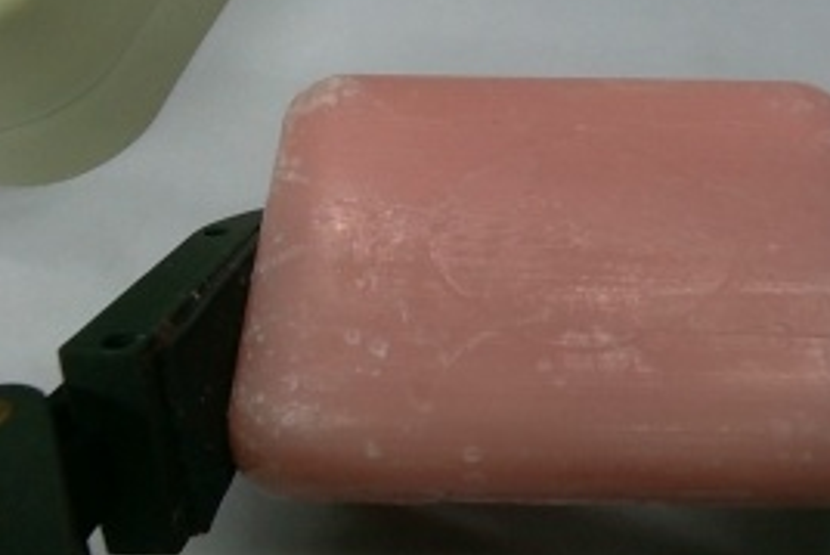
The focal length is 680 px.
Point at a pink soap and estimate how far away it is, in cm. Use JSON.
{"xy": [580, 308], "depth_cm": 6.4}
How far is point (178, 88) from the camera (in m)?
0.123
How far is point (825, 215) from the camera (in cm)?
7.0
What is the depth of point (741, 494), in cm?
6.0
